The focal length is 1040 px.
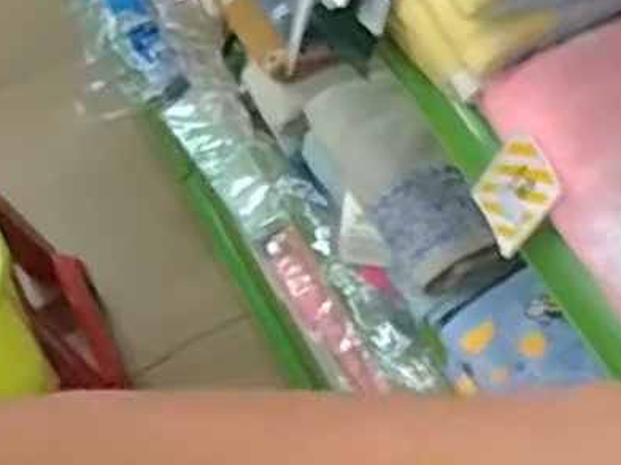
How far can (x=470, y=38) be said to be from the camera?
485 millimetres

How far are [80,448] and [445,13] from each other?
10.28 inches

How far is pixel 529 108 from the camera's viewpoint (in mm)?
484

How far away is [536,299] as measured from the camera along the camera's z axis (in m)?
0.756

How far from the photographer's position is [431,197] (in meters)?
0.788

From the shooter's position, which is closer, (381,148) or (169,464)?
(169,464)

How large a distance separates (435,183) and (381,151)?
0.053 m

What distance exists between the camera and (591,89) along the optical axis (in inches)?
19.36

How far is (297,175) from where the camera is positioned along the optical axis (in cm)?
124.2

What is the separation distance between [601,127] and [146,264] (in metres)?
1.444

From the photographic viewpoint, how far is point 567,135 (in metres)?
0.479

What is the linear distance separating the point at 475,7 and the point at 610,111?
0.086m

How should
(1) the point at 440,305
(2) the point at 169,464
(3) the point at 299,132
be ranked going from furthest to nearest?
1. (3) the point at 299,132
2. (1) the point at 440,305
3. (2) the point at 169,464

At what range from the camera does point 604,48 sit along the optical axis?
0.503 m

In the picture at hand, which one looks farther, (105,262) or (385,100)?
(105,262)

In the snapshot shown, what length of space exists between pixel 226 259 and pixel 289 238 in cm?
28.6

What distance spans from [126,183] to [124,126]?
105 mm

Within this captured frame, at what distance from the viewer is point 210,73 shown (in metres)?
1.313

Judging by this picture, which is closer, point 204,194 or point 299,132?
point 299,132

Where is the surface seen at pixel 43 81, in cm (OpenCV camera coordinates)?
(-47.9, -27.6, 195.2)

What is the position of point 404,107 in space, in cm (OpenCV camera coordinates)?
(7.4, -9.9, 81.5)

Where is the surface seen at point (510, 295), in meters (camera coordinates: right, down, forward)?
(0.148, 0.047, 0.763)

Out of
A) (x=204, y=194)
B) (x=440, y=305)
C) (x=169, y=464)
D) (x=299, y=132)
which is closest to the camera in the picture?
(x=169, y=464)
